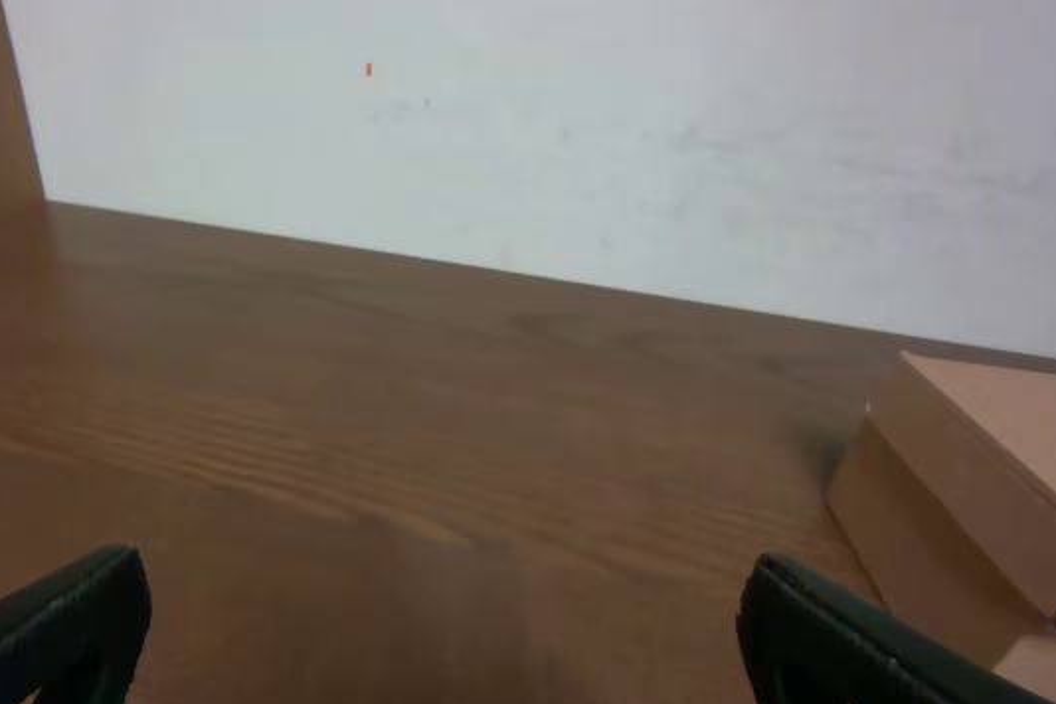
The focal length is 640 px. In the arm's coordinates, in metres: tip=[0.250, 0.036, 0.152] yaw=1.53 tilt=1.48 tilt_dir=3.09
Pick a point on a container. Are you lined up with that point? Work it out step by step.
Container: at (971, 493)
Spot straight below the gripper: below the image
Offset right in the image ≈ 0.231 m
Offset up in the image ≈ 0.135 m
Image right, in the arm's axes = (cos(yaw), sin(yaw)) = (cos(1.53), sin(1.53)) = (0.041, 0.999)
Image up, in the arm's axes = (-sin(yaw), cos(yaw)) = (-0.999, 0.041)
Move = offset right × image right + offset up × image up = 0.231 × (0.041, 0.999) + 0.135 × (-0.999, 0.041) = (-0.125, 0.236) m
New position = tip + move = (0.250, 0.036) + (-0.125, 0.236) = (0.125, 0.272) m
Distance to move = √((-0.125)² + 0.236²) = 0.267 m
Lined up (within 0.02 m)? 0.267 ≥ 0.02, so no
